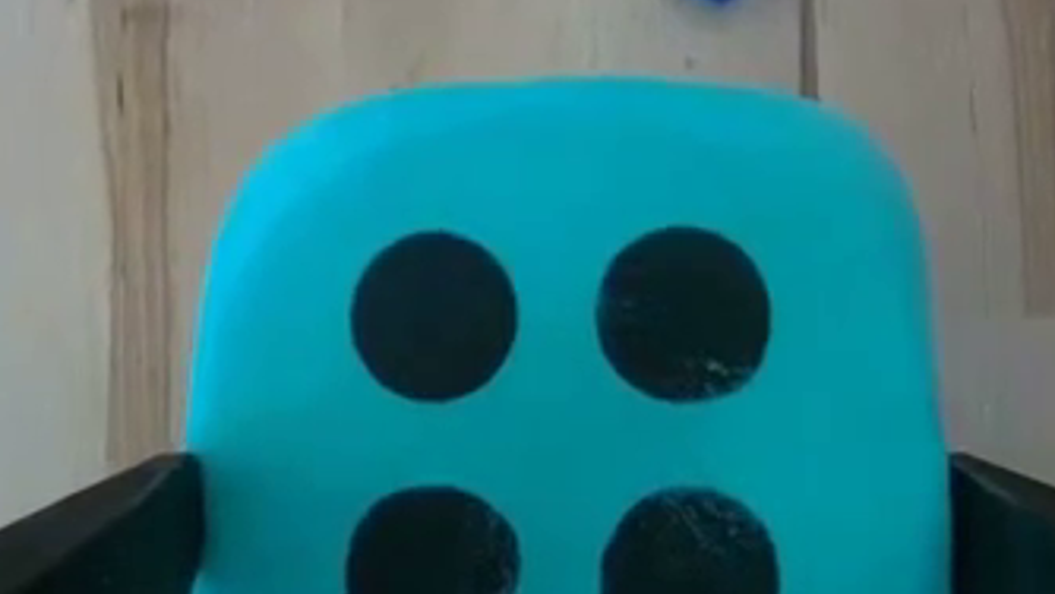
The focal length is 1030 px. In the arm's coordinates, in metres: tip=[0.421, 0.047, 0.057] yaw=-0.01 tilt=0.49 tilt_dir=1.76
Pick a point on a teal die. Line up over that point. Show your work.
Teal die: at (557, 469)
Where the gripper would land: (567, 491)
Offset right in the image ~ -0.001 m
Offset up in the image ~ 0.002 m
Image right, in the arm's axes = (cos(yaw), sin(yaw)) = (cos(-0.01), sin(-0.01)) = (1.000, -0.010)
Image up, in the arm's axes = (-sin(yaw), cos(yaw)) = (0.010, 1.000)
Move = offset right * image right + offset up * image up = -0.001 * (1.000, -0.010) + 0.002 * (0.010, 1.000) = (-0.001, 0.002) m
New position = tip + move = (0.421, 0.047) + (-0.001, 0.002) = (0.420, 0.049) m
Distance to move = sqrt((-0.001)**2 + 0.002**2) = 0.002 m
Lined up already (within 0.02 m)? 0.002 < 0.02, so yes
